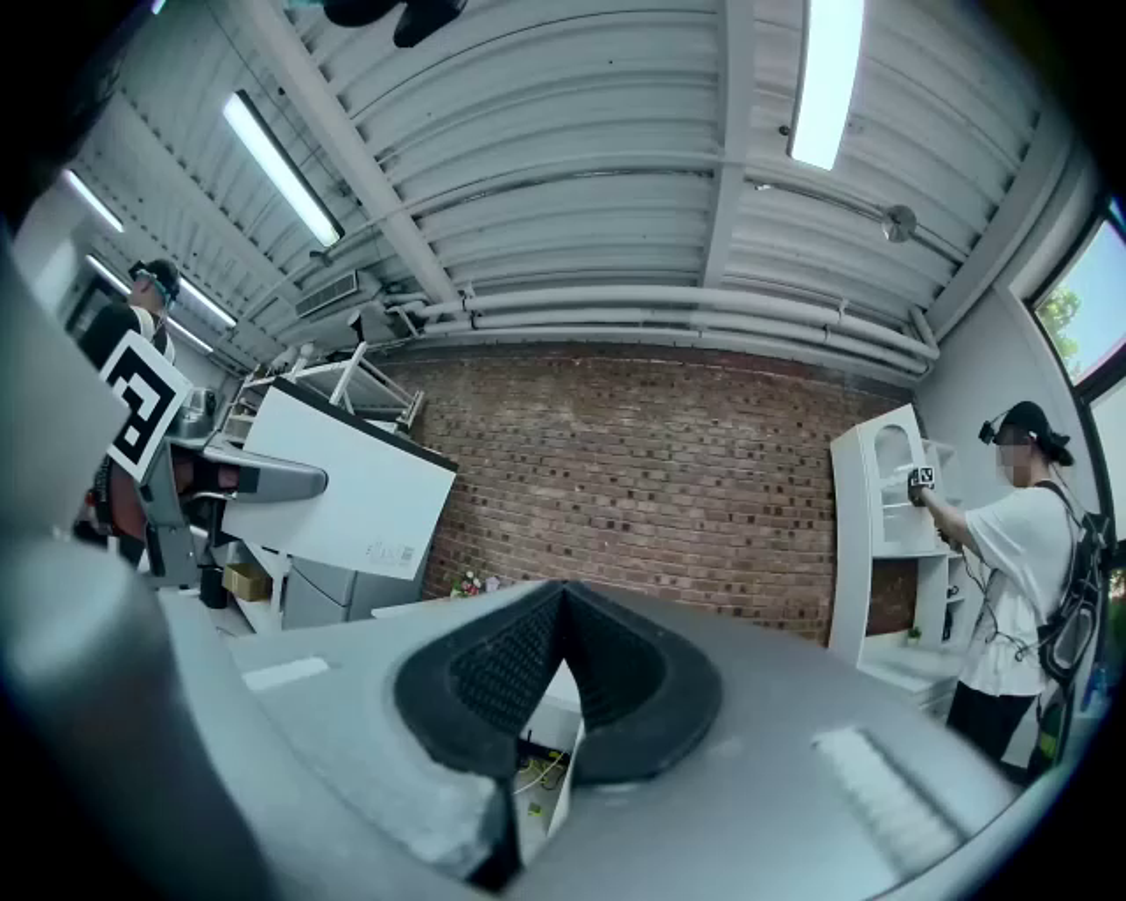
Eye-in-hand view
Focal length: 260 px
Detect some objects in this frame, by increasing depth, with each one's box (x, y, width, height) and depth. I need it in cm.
white board: [222, 378, 234, 201], 22.7 cm
white pipe: [408, 285, 530, 76], 138.9 cm
white shelf rack: [222, 343, 202, 100], 160.1 cm

